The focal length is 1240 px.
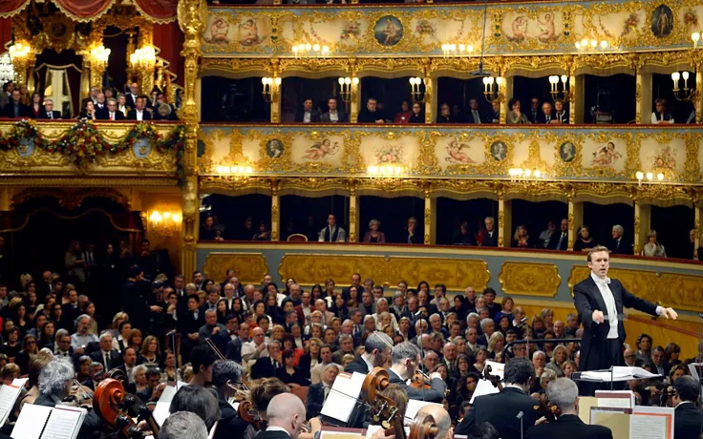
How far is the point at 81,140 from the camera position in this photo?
95.1 feet

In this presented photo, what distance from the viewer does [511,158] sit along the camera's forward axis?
1173 inches

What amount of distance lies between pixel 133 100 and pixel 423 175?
23.9ft

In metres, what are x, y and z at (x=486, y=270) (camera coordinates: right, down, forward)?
(3.26, 1.23, 29.91)

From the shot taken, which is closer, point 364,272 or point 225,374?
point 225,374

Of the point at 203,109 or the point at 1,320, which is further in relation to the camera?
the point at 203,109

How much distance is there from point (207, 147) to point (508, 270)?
8.04 m

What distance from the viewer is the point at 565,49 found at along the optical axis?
29.3 metres

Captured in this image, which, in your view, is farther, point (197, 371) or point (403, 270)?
point (403, 270)

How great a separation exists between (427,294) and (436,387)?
38.5 feet

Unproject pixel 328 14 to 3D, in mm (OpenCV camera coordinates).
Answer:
(-583, -5104, 30875)

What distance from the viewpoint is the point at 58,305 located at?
22.4 m

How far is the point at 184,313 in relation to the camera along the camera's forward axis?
22.9 metres

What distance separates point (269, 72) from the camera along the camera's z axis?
31.4 meters

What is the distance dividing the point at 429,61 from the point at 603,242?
6176 millimetres

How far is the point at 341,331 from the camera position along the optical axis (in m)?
21.3

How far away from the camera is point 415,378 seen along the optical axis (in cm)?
1307

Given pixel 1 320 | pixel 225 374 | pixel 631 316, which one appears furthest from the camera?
pixel 631 316

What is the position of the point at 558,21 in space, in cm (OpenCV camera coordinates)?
(490, -470, 2935)

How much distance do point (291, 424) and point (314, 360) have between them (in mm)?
10185

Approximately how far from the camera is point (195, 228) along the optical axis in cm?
3063

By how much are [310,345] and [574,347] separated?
4.45m

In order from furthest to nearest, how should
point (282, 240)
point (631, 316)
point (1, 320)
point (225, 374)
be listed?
point (282, 240) → point (631, 316) → point (1, 320) → point (225, 374)
